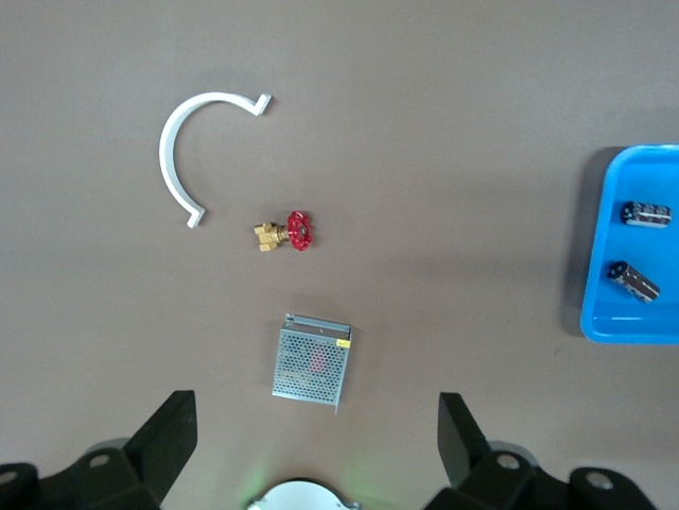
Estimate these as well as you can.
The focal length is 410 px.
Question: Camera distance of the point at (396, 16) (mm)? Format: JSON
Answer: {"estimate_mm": 488}

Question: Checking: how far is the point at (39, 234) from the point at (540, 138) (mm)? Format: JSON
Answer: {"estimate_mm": 702}

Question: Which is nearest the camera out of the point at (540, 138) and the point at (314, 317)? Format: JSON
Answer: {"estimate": "point at (540, 138)"}

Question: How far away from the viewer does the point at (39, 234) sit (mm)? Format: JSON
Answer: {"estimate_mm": 588}

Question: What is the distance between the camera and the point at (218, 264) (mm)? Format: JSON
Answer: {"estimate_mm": 589}

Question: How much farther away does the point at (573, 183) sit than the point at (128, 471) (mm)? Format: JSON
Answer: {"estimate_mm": 434}

